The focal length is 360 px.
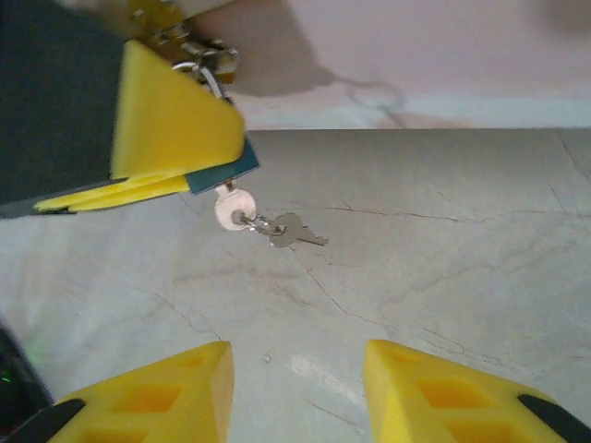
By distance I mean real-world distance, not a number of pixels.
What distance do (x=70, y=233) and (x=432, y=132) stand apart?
0.347m

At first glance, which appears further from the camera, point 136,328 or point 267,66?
point 136,328

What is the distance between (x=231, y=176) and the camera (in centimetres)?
11.7

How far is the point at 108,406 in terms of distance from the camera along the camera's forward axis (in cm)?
6.3

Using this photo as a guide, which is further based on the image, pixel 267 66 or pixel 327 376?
pixel 327 376

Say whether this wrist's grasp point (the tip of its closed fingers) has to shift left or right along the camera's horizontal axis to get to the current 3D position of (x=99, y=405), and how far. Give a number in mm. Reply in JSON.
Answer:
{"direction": "left", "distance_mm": 35}

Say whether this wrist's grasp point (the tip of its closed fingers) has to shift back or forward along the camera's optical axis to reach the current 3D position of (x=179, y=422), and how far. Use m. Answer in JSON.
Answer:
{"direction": "back", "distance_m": 0.035}

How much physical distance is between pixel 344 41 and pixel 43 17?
0.252 feet

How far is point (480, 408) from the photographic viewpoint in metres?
0.061

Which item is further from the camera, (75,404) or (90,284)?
(90,284)

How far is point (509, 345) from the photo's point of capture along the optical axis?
136 millimetres

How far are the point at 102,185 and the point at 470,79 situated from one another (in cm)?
10.6

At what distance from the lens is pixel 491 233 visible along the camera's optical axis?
5.69 inches

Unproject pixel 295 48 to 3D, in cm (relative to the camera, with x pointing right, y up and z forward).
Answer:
(0.1, 5.2, 10.7)

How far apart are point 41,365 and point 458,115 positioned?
42.6 centimetres

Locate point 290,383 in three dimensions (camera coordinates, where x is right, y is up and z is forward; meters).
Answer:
(0.000, -0.084, 0.189)

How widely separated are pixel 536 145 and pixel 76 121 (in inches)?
6.19

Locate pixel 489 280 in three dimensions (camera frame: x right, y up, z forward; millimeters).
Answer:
(79, -23, 143)

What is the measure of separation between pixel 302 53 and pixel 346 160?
0.277 ft

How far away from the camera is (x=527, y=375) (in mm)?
131

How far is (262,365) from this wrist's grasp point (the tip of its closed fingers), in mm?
119

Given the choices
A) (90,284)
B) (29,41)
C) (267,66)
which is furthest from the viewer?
(90,284)

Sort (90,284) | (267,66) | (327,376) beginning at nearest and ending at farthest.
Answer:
1. (267,66)
2. (327,376)
3. (90,284)

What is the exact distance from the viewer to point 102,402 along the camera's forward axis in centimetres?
6.4

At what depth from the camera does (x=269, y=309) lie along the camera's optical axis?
0.669 ft

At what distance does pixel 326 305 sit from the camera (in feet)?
0.601

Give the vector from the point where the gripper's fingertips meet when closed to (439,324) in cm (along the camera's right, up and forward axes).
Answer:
(6.1, -0.8, 5.9)
